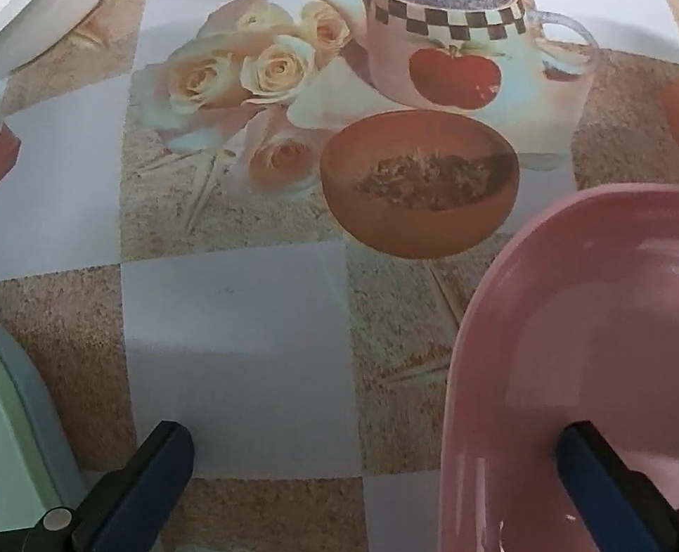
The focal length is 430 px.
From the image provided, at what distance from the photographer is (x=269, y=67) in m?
0.127

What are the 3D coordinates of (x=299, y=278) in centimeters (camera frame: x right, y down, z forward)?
(-1.2, 0.1, 12.3)

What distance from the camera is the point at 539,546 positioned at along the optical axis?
107 millimetres

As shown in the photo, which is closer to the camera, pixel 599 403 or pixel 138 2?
pixel 599 403

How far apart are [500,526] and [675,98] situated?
0.170 metres

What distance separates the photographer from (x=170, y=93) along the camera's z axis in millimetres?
128

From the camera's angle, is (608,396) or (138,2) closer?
(608,396)

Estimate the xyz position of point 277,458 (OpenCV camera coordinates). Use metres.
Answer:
(-0.019, 0.054, 0.119)

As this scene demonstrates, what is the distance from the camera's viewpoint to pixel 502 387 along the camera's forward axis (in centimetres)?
11.1

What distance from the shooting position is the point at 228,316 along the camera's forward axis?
0.404 feet

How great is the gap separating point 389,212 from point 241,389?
6.7 centimetres

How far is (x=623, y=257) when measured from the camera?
0.364ft

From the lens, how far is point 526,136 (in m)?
0.123

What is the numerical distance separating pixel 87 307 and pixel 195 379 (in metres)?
0.047

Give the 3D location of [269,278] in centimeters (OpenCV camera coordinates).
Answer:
(-2.0, 0.1, 12.4)

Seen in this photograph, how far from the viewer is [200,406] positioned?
0.122 metres

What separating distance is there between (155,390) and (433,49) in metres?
0.140

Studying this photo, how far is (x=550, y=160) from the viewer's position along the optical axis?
4.81 inches

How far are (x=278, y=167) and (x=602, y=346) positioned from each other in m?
0.111

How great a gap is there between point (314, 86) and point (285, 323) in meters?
0.073
